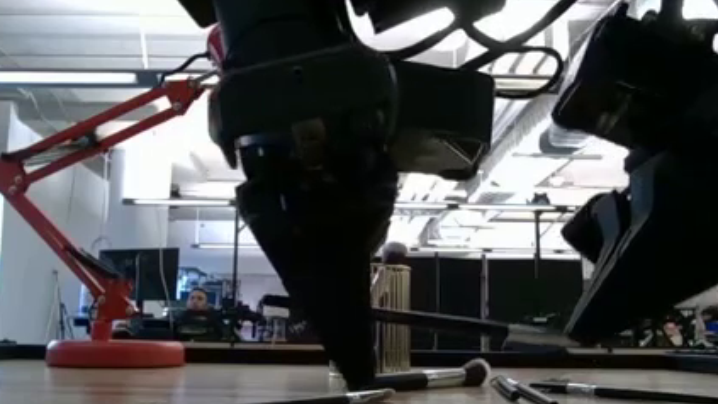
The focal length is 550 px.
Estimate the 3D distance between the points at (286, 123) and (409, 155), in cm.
11.8
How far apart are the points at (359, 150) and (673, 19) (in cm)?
13.2
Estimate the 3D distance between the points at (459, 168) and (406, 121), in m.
0.105
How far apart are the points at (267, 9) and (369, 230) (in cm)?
10.6
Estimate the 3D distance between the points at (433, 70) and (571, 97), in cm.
7.4
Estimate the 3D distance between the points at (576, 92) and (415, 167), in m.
0.080
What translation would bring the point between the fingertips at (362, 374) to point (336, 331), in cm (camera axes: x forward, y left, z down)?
-0.7, 1.1, -1.9
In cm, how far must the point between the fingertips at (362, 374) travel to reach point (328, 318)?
2.9
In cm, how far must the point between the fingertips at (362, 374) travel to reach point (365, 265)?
4.7
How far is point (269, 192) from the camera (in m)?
0.265
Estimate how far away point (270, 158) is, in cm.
20.5
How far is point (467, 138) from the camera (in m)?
0.238
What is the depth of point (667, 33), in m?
0.214
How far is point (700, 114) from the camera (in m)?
0.225
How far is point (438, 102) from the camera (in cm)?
23.1
